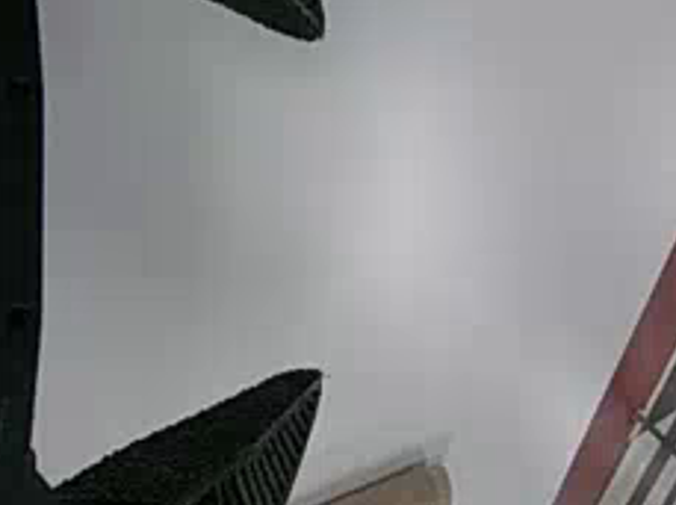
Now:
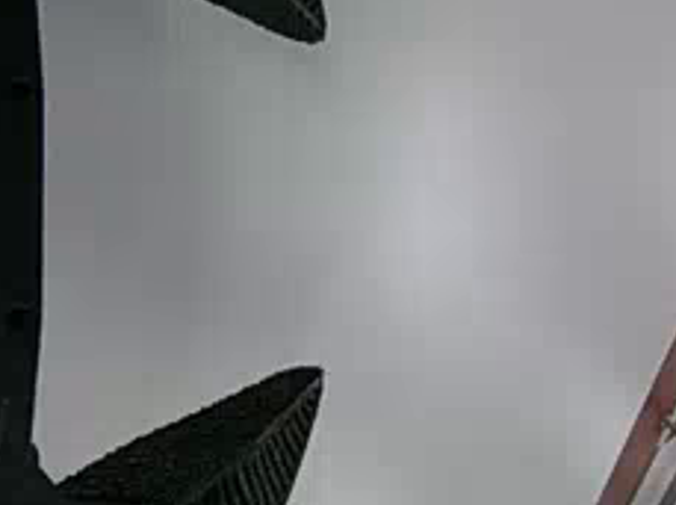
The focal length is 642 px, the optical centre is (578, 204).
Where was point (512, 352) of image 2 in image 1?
[466, 347]
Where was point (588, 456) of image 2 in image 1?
[549, 450]
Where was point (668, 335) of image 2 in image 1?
[629, 330]
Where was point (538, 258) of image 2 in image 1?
[492, 253]
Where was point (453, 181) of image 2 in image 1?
[400, 175]
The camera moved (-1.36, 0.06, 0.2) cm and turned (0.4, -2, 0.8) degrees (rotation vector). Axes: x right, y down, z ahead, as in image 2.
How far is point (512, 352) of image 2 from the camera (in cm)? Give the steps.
Same point in image 1: (466, 347)
Lens distortion: small
Corrected for the turn = (466, 347) rotated by (-0.4, 2, -0.8) degrees = (491, 352)
Parallax in x = 491 − 512 = -21 px
Pixels from centre = 491 − 578 = -87 px
Depth = (focal length × move right − pixels from centre × move ahead) / parallax = (642 × (-1.36) − (-87) × 0.2) / (-21) = (-873.12 − (-17.4)) / (-21) = -855.72 / (-21) = 40.7 cm
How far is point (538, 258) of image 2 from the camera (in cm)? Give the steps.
Same point in image 1: (492, 253)
Lens distortion: small
Corrected for the turn = (492, 253) rotated by (-0.4, 2, -0.8) degrees = (515, 258)
Parallax in x = 515 − 538 = -23 px
Pixels from centre = 515 − 578 = -63 px
Depth = (focal length × move right − pixels from centre × move ahead) / parallax = (642 × (-1.36) − (-63) × 0.2) / (-23) = (-873.12 − (-12.6)) / (-23) = -860.52 / (-23) = 37.4 cm
